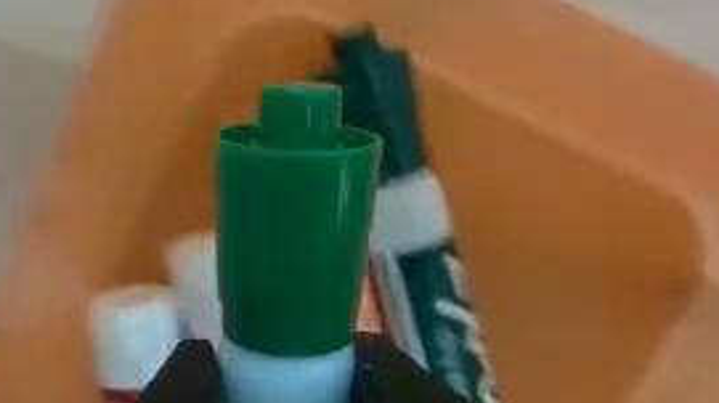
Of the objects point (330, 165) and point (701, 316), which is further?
point (701, 316)

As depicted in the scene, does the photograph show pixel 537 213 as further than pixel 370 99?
Yes

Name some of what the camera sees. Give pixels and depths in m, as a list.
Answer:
- green-capped white marker (295,271): 0.091 m

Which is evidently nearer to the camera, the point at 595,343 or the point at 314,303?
the point at 314,303

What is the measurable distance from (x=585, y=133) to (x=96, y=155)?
98mm

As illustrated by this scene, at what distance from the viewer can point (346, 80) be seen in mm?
164

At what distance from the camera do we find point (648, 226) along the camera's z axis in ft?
0.607

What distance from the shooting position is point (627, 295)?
0.612 feet

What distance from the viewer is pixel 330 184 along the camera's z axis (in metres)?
0.090

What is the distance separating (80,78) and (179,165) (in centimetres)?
2.7

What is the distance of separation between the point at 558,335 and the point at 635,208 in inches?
1.17

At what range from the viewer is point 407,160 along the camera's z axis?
163 mm

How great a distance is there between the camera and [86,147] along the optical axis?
0.172 m

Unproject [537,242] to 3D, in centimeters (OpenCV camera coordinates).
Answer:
(3.5, 0.9, 18.3)

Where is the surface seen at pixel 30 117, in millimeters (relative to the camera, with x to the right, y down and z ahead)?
(-67, -17, 170)

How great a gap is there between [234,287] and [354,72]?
0.077 metres

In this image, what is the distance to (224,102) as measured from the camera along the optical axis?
0.173m

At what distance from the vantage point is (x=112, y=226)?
0.175m
